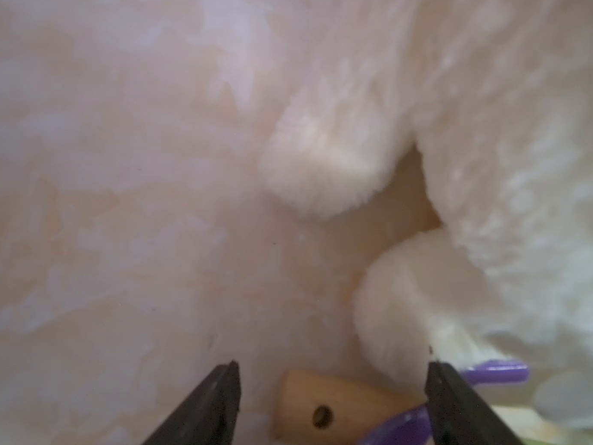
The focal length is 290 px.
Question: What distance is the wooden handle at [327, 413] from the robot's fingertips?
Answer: Distance from the fingertips to the wooden handle at [327, 413]: 0.6 inches.

